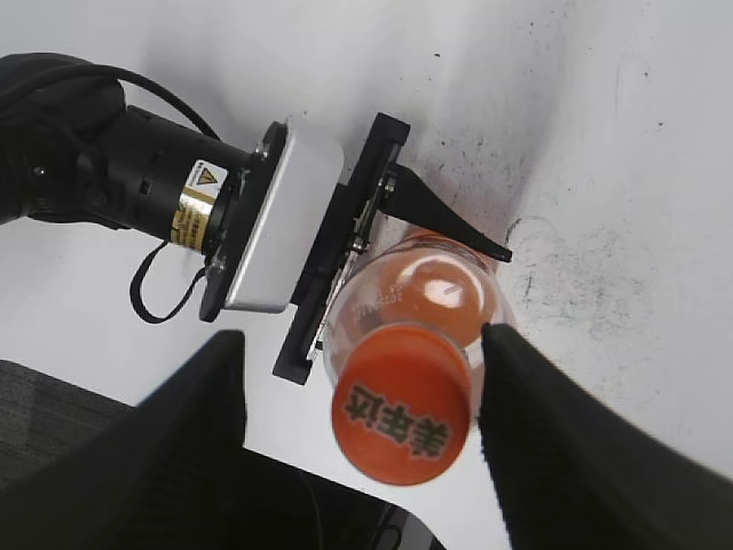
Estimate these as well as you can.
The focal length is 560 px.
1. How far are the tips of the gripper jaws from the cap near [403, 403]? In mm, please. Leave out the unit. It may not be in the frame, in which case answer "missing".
14
